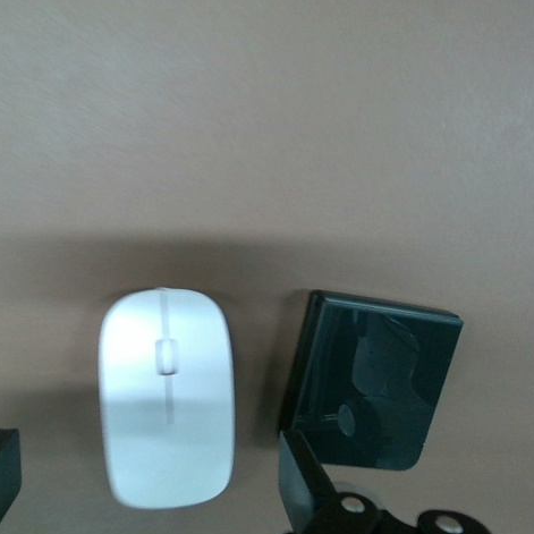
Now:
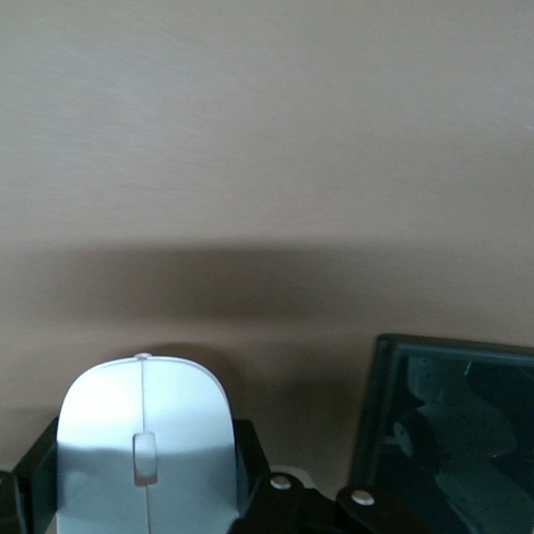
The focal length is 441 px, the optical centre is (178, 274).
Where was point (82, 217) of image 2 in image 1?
[66, 173]
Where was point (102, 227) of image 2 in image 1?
[84, 183]
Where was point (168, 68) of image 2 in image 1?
[149, 49]
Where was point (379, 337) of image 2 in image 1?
[312, 291]
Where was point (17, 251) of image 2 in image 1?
[7, 199]
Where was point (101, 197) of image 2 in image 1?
[84, 157]
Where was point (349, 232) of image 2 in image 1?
[293, 203]
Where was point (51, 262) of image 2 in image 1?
[37, 211]
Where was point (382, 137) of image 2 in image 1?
[324, 125]
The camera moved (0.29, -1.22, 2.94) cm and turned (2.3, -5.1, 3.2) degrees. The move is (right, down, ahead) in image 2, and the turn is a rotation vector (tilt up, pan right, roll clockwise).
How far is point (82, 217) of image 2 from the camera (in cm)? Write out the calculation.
In image 1: (66, 173)
Lens distortion: small
Corrected for the turn = (66, 173) rotated by (-2.3, 5.1, -3.2) degrees = (103, 198)
Parallax in x = 103 - 82 = 21 px
Pixels from centre = 103 - 178 = -75 px
Depth = (focal length × move right - pixels from centre × move ahead) / parallax = (441 × 0.29 - (-75) × 2.94) / 21 = (127.89 - (-220.5)) / 21 = 348.39 / 21 = 16.6 cm
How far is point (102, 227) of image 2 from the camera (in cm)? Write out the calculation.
In image 1: (84, 183)
Lens distortion: small
Corrected for the turn = (84, 183) rotated by (-2.3, 5.1, -3.2) degrees = (121, 207)
Parallax in y = 207 - 227 = -20 px
Pixels from centre = 207 - 274 = -67 px
Depth = (focal length × move down - pixels from centre × move ahead) / parallax = (441 × (-1.22) - (-67) × 2.94) / (-20) = (-538.02 - (-196.98)) / (-20) = -341.04 / (-20) = 17.1 cm
